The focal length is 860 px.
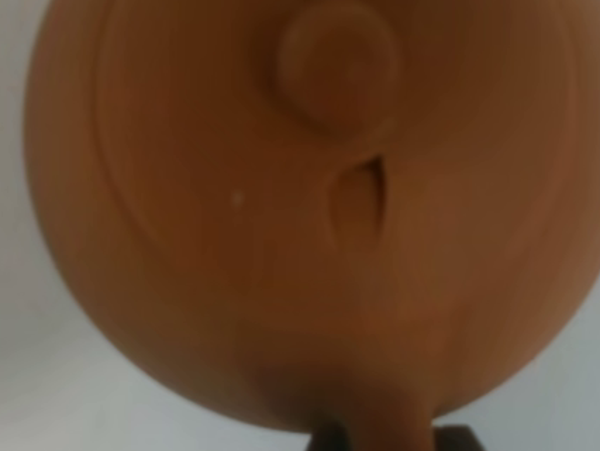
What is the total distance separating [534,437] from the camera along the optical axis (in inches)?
18.40

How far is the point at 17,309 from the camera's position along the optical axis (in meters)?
0.228

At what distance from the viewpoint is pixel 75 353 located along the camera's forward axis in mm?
254

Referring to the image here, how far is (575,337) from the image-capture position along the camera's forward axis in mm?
459

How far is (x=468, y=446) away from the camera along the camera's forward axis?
106mm

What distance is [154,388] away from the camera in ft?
0.963

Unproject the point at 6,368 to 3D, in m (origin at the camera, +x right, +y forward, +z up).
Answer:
(-0.078, 0.234, -0.038)

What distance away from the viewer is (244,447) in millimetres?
369

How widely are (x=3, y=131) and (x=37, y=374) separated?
0.077m

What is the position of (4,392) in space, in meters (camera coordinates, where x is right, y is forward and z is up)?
(-0.079, 0.238, -0.045)

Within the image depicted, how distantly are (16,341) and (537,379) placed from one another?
31.6 centimetres

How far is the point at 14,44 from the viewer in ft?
0.636

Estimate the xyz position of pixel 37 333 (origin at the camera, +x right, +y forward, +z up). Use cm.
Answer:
(-7.1, 23.8, -2.9)

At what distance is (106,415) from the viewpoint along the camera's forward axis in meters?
0.279
